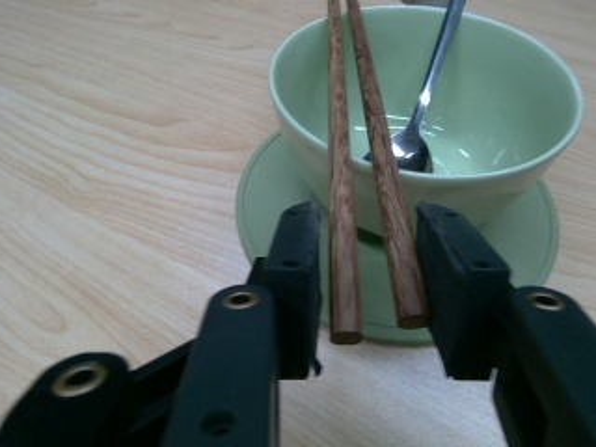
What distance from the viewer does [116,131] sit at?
0.256m

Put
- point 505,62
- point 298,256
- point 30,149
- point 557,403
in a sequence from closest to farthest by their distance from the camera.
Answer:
point 557,403
point 298,256
point 505,62
point 30,149

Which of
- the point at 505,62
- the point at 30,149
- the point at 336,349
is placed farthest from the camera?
the point at 30,149

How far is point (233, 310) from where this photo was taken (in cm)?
6.9

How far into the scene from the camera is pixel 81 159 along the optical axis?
24.1 centimetres

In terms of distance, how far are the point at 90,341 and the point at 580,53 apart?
0.370 metres

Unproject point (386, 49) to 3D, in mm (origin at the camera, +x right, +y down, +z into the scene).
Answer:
(45, -89, 203)

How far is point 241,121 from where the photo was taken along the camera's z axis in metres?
0.256

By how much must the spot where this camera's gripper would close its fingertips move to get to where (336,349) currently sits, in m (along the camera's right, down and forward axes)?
(-0.004, 0.043, 0.049)

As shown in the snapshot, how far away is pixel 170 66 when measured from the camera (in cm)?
30.3

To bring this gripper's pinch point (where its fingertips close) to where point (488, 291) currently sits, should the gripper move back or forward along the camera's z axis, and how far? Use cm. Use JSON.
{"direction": "back", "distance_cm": 4.2}

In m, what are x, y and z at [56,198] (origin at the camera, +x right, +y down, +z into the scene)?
(-0.125, -0.013, 0.222)

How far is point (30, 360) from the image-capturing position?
6.55 inches

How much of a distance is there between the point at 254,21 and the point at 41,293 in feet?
0.874

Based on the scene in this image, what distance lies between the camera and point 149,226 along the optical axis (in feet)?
0.676

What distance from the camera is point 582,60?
284mm

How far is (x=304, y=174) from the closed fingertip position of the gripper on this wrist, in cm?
6.0

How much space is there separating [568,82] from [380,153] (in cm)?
9.8

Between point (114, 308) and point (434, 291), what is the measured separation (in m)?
0.145

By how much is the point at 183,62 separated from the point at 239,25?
0.068 metres

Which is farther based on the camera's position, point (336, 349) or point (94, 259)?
point (94, 259)

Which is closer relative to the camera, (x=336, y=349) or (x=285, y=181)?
(x=336, y=349)

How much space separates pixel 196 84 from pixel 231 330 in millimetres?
255

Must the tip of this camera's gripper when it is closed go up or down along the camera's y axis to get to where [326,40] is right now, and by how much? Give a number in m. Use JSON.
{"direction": "up", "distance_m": 0.093}

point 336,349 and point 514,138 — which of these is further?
point 514,138

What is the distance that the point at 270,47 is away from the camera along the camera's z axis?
314 mm

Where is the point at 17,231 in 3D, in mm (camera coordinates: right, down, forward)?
(-136, 4, 209)
